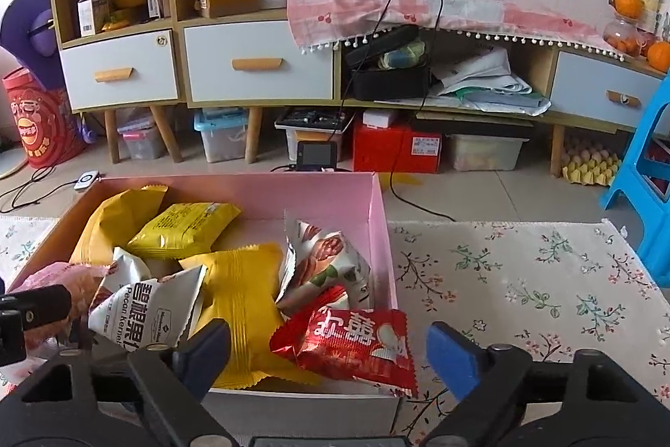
Input: Which has the larger depth value, the pink box or the blue plastic stool?
(1) the blue plastic stool (2) the pink box
Output: 1
Input: Give an estimate of the overall length of the red pouch at <346, 345>.
(1) 67 mm (2) 38 mm
Output: 1
Input: narrower than 10 mm, the red pouch at <346, 345>?
(1) No (2) Yes
Output: 1
Input: what is distance of the red pouch at <346, 345> to the camera
(1) 415 mm (2) 266 mm (3) 649 mm (4) 170 mm
Output: 4
